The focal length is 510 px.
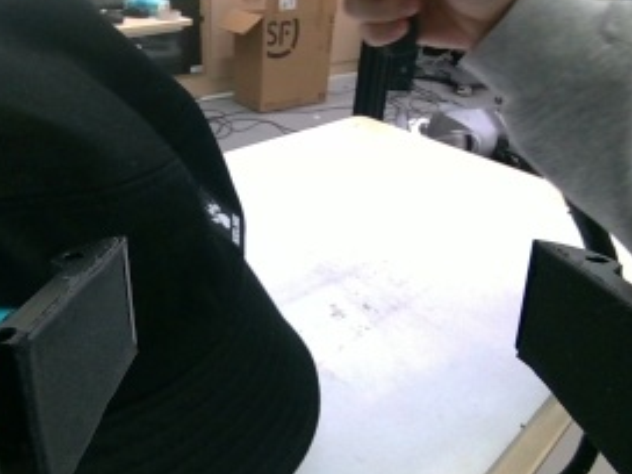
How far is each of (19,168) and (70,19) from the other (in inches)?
2.83

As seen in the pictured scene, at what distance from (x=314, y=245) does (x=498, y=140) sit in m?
1.884

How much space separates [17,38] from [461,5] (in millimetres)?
252

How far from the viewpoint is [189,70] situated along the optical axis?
2.962 m

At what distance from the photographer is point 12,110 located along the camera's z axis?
15.0 cm

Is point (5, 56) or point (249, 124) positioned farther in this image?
point (249, 124)

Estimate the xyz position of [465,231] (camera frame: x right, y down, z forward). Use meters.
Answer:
(0.183, -0.007, 0.638)

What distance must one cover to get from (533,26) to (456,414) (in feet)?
0.892

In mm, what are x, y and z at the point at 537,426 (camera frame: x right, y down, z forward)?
(165, 142, 387)

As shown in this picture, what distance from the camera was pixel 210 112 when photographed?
2950 mm

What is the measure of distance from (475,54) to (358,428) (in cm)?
26.9

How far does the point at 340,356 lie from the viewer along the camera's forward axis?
16.85 inches

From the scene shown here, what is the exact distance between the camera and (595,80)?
1.008ft

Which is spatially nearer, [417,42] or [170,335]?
[170,335]

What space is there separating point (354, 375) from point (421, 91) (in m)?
3.474

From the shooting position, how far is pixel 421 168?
795 millimetres

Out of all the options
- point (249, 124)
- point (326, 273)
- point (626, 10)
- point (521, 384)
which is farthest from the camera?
point (249, 124)

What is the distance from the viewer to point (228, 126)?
2771mm

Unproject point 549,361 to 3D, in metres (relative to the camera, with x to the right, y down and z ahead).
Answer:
(0.043, 0.023, 0.097)

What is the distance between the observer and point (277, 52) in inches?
111.99

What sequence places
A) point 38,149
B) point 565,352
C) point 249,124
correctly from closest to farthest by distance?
point 565,352 < point 38,149 < point 249,124

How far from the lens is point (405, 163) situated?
80.8 centimetres
